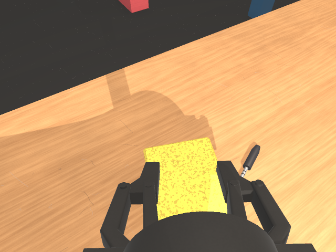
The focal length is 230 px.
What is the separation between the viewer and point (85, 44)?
5.737 ft

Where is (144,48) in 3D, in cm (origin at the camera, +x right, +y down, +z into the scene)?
(-17.6, -57.8, 173.1)

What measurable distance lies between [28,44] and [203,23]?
4.464 ft

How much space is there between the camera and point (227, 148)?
0.841 ft

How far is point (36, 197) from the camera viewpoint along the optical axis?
0.737 ft

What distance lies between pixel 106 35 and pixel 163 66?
1.67 m

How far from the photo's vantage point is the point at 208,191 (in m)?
0.19

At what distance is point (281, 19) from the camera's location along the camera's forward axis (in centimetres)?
41.9

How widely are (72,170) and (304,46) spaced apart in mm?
386

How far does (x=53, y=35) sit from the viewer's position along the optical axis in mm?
1814

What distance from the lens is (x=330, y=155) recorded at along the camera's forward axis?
25.0cm

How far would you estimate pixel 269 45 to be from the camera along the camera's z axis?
0.37 metres

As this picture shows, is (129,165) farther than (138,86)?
No

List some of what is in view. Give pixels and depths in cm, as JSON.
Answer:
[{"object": "sponge", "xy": [187, 177], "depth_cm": 19.7}, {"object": "plug", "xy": [250, 159], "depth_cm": 23.8}]

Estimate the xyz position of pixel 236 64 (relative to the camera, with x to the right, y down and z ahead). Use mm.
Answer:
(102, -93, 343)

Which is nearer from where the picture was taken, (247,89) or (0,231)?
(0,231)

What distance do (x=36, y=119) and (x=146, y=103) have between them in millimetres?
130

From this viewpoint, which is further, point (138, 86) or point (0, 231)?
point (138, 86)
